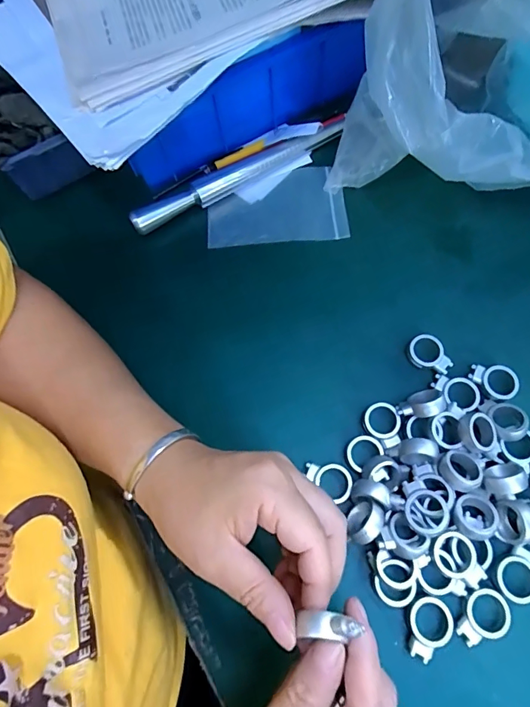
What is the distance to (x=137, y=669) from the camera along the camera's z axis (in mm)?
273

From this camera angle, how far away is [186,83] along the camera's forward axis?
0.989 ft

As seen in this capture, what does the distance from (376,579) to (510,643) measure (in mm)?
85

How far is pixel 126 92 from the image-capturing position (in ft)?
1.008

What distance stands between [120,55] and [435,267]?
29.7cm

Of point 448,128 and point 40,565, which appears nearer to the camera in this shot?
point 40,565

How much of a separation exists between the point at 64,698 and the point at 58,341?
186 millimetres

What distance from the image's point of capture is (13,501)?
0.207 metres

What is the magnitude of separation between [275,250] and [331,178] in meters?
0.087

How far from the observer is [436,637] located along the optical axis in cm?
27.0

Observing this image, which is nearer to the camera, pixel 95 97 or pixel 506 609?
pixel 506 609

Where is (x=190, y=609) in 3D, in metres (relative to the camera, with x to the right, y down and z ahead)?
(-0.046, 0.161, 0.294)

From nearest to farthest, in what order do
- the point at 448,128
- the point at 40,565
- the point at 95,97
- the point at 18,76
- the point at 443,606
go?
the point at 40,565 → the point at 448,128 → the point at 443,606 → the point at 95,97 → the point at 18,76

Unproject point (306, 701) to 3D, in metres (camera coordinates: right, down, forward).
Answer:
(0.019, 0.153, 0.205)

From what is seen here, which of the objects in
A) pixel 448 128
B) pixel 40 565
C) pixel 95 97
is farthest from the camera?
pixel 95 97

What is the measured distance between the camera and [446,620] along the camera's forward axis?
0.893 ft

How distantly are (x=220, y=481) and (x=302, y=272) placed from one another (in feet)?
0.660

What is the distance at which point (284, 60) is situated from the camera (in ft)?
1.105

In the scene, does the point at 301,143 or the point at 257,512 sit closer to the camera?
the point at 257,512

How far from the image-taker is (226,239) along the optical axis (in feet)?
1.231

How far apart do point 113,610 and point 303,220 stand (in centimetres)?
31.2

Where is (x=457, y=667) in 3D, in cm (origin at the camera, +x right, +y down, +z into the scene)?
(11.7, 18.6, 27.0)

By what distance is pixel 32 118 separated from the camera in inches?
14.35
